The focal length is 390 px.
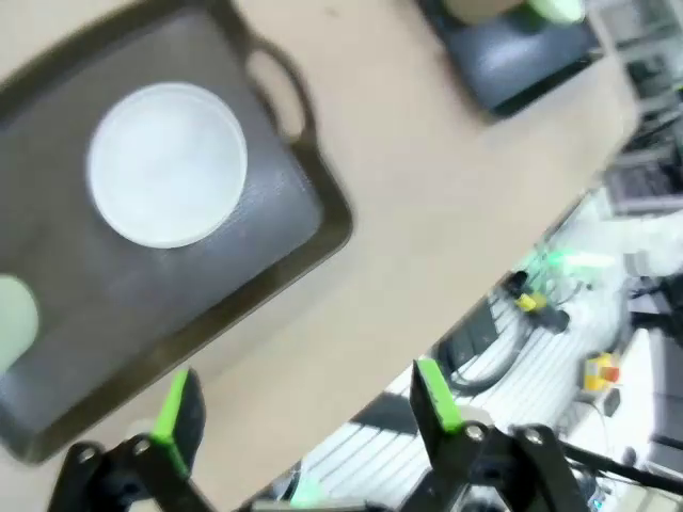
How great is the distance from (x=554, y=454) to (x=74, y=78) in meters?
0.406

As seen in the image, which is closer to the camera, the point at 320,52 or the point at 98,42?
the point at 98,42

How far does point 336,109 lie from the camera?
362 mm

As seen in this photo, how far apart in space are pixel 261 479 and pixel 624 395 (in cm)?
97.5

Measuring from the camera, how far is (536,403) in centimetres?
71.5

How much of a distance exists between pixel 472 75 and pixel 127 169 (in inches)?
15.80

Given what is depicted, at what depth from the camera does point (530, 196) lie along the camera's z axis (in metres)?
0.470

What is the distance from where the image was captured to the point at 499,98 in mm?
440

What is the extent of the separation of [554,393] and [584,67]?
26.51 inches

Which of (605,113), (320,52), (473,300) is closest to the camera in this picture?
(320,52)

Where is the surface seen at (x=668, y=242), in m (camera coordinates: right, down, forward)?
(0.594, -0.039, 0.500)

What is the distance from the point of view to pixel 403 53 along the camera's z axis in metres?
0.387

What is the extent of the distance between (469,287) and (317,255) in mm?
199

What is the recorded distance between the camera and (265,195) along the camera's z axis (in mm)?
333

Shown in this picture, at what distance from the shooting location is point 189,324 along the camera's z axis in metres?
0.313

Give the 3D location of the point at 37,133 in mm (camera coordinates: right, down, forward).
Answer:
(-258, -114, 254)

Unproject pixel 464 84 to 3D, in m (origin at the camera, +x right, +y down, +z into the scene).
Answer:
(0.161, -0.220, 0.420)

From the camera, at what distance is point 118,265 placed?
0.951 feet

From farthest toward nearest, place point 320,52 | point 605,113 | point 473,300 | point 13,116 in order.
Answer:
point 605,113, point 473,300, point 320,52, point 13,116

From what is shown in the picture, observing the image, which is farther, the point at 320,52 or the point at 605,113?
the point at 605,113

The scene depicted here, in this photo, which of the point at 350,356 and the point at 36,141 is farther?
the point at 350,356

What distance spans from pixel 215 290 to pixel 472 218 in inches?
11.63

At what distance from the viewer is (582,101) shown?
0.525 meters
